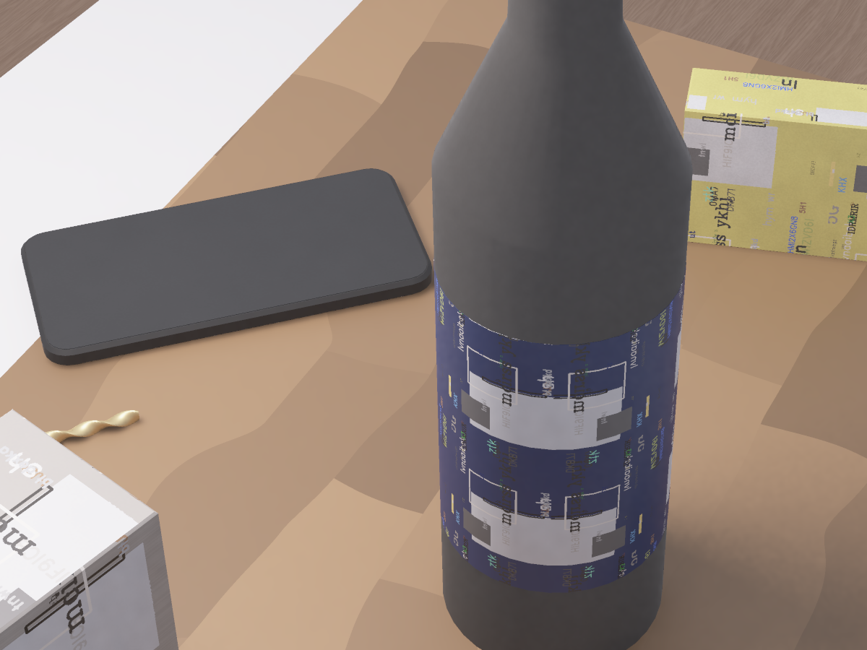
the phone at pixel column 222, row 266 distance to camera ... 91.1 cm
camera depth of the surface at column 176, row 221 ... 93.1 cm
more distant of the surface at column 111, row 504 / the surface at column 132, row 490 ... the surface at column 132, row 490
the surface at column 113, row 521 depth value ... 66.5 cm
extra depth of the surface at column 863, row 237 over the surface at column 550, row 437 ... 21.5 cm
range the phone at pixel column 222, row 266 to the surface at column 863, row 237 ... 25.3 cm
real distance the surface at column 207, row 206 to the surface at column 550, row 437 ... 28.7 cm
